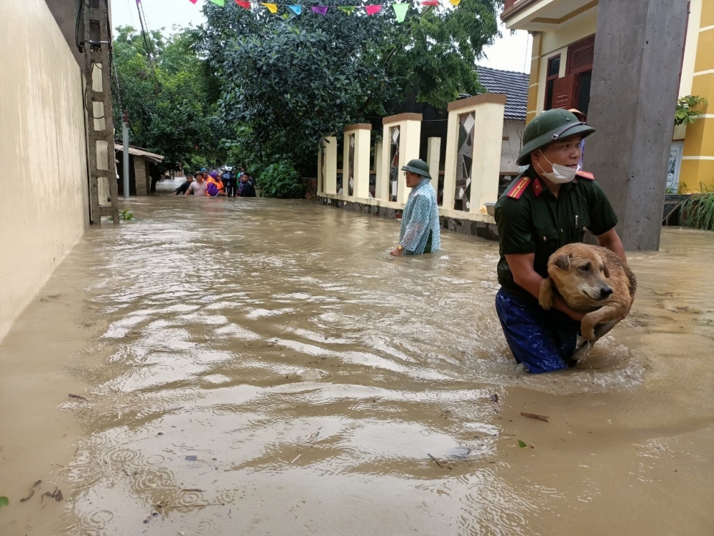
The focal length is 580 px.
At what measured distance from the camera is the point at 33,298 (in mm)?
4293

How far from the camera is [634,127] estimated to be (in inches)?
270

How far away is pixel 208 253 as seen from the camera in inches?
281

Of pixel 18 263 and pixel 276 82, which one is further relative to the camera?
pixel 276 82

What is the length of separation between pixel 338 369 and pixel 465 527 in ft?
4.66

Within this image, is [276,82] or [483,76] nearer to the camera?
[276,82]

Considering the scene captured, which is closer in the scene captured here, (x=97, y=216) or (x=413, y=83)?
(x=97, y=216)

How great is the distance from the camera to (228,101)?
57.3 ft

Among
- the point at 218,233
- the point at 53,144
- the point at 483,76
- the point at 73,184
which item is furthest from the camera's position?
the point at 483,76

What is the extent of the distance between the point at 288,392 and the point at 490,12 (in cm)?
1749

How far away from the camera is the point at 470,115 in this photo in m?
9.64

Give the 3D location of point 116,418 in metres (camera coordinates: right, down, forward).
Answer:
(-1.01, 0.63, 2.43)

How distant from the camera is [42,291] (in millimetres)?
4578

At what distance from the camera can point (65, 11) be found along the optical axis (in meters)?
9.85

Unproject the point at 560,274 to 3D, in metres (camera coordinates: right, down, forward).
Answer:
(0.99, 0.03, 2.79)

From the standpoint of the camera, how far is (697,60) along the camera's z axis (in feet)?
33.1

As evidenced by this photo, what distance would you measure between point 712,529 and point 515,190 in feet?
5.73

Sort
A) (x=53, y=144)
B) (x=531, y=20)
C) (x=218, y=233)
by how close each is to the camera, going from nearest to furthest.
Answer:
(x=53, y=144), (x=218, y=233), (x=531, y=20)

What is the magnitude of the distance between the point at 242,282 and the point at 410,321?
1.90m

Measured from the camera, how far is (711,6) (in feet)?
32.0

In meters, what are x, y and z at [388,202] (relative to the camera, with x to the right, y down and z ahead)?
(0.72, -1.49, 13.14)

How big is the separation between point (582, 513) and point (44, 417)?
2101mm

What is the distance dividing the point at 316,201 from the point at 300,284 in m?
14.5
